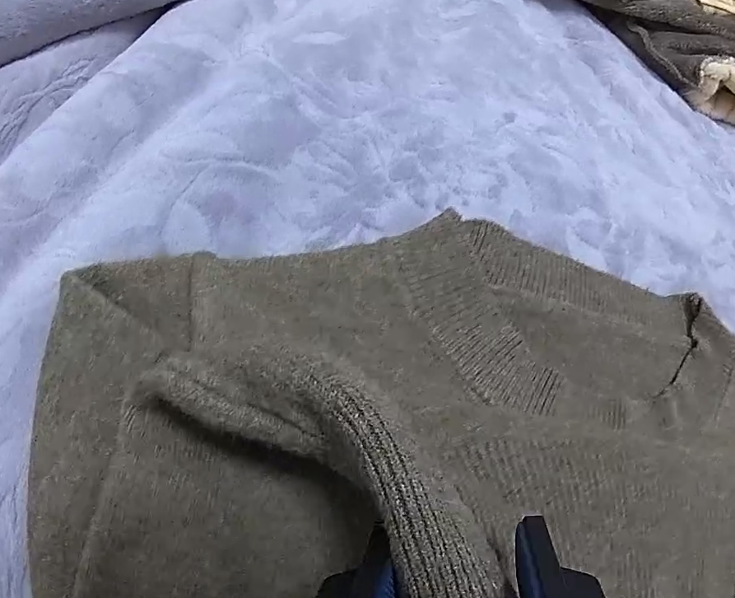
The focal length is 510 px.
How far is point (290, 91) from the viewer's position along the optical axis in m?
0.224

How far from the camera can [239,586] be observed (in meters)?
0.111

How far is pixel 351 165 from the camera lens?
0.213 meters

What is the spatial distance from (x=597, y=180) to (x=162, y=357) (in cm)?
22.6

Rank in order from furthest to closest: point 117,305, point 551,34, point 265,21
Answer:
point 551,34 → point 265,21 → point 117,305

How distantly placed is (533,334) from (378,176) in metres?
0.092

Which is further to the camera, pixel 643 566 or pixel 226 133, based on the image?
pixel 226 133

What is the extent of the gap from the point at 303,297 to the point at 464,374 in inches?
2.44

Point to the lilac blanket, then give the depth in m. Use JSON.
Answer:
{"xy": [291, 111], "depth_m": 0.218}

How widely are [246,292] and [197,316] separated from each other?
1.9 cm

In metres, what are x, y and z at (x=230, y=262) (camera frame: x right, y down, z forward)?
(-0.048, -0.014, 0.173)

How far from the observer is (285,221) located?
0.630ft

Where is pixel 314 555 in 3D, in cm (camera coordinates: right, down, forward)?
(-1.6, 6.5, 11.9)

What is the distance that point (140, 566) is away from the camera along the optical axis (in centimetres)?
10.7

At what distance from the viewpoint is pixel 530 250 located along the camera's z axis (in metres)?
0.206

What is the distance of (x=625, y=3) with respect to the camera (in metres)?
0.356

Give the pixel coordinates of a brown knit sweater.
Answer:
[374,366]

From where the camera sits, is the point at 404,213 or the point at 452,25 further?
the point at 452,25

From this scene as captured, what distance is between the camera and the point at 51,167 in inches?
7.11
